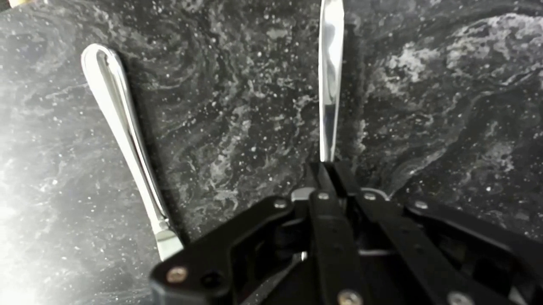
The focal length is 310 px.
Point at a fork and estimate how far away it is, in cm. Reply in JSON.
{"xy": [330, 76], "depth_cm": 16.6}
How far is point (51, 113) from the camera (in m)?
0.187
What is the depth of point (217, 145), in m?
0.181
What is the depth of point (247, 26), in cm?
17.0
